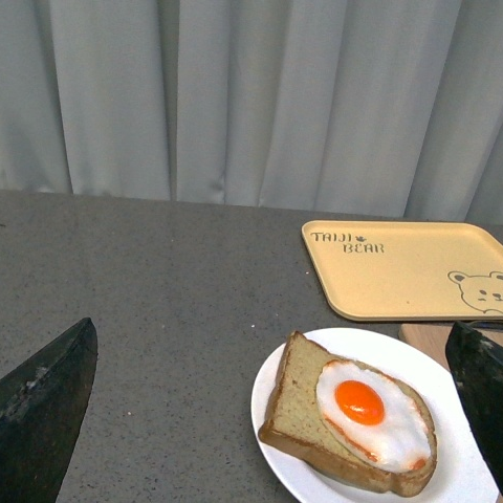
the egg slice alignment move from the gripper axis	Right: 10.2 centimeters, then down: 21.3 centimeters
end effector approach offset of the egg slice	15.3 centimeters
